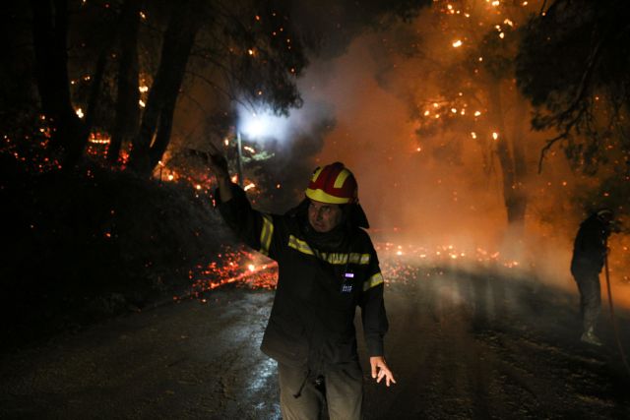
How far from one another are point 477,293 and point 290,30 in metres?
8.29

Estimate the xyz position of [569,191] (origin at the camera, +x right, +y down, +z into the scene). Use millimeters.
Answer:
(8638, -635, 13102)

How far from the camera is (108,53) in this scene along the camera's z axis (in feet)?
28.0

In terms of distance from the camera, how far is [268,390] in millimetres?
3922

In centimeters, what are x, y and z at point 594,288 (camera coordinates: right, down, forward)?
(439, 124, 607)

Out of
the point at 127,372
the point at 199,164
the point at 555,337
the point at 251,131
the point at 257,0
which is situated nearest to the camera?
the point at 127,372

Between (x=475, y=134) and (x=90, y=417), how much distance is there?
17534 mm

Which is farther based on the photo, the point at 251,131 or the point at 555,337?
the point at 251,131

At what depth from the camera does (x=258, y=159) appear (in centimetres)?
2644

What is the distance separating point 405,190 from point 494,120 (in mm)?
13131

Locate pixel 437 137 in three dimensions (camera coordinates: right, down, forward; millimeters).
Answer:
(8008, -4760, 25219)

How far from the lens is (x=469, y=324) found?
21.5 ft

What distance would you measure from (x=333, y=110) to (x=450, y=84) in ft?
51.7

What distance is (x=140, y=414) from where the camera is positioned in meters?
3.38

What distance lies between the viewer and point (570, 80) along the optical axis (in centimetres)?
798

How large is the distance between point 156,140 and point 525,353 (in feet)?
32.6

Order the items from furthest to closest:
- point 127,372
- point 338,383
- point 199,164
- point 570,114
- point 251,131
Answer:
point 251,131
point 199,164
point 570,114
point 127,372
point 338,383

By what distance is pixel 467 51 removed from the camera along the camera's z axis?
14.9 metres

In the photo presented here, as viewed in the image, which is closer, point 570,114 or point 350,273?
point 350,273

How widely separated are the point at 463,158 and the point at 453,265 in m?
11.5

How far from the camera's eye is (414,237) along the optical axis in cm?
2197

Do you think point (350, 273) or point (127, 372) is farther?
point (127, 372)

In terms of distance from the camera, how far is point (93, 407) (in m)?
3.44
